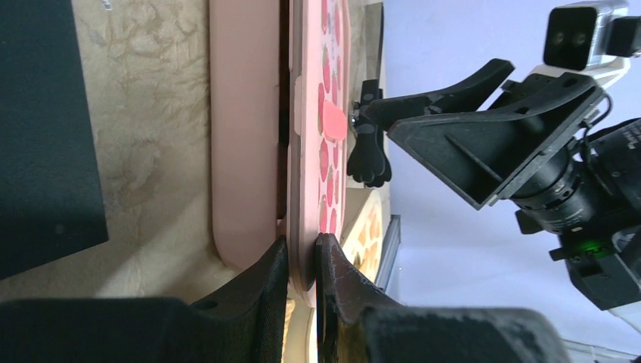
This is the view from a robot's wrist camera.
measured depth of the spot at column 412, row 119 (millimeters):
202
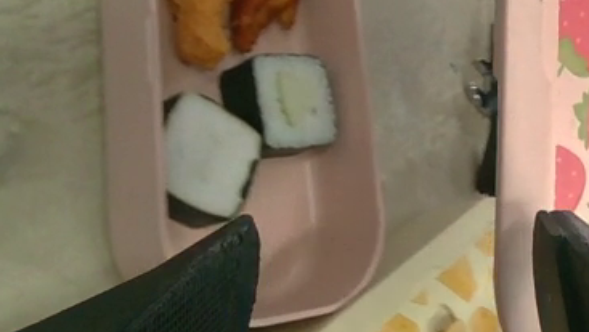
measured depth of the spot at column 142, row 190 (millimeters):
237
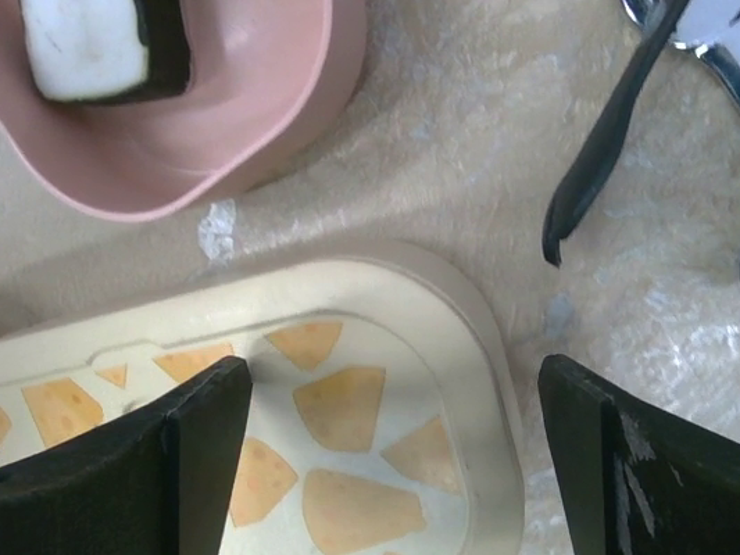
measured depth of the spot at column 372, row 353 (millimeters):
147
